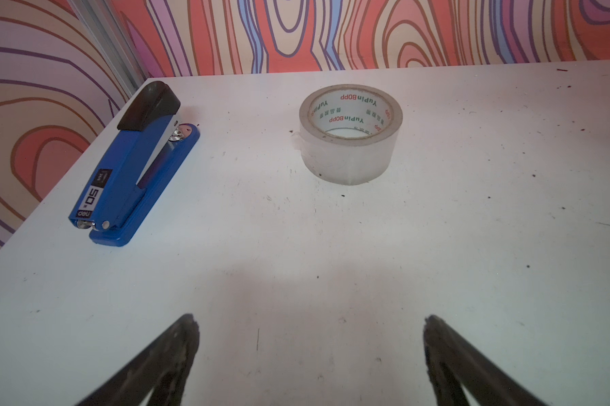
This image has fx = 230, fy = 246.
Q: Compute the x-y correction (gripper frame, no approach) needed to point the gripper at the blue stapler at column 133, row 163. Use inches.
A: Left 5.9 in; up 0.9 in
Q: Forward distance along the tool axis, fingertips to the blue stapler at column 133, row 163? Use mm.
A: 128 mm
